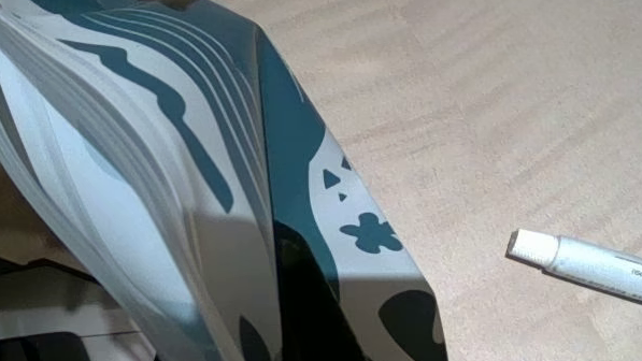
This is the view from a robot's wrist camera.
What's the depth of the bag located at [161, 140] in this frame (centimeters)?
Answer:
8 centimeters
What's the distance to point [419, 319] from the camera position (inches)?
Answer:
5 inches
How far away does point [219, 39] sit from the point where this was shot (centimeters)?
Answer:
11 centimeters
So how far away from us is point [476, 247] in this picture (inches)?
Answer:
10 inches
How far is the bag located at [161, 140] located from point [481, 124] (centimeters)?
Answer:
20 centimeters
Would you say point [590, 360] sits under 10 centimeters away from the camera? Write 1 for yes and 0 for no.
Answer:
0
